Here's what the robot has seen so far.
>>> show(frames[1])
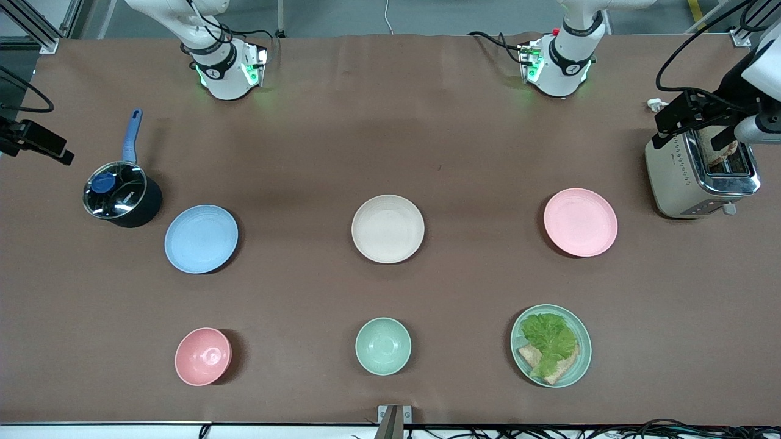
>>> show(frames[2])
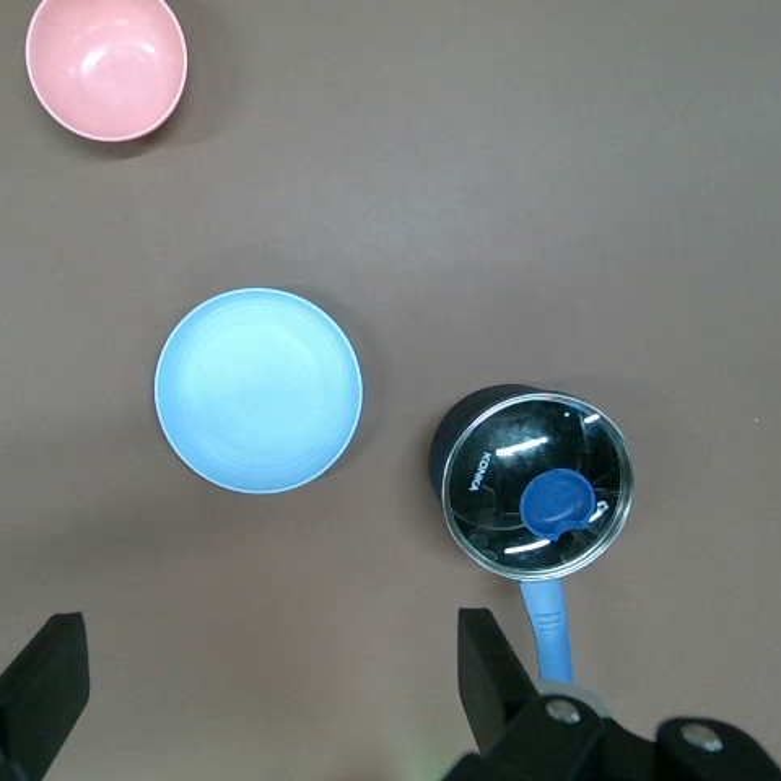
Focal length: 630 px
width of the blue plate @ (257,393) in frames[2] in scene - 8 inches
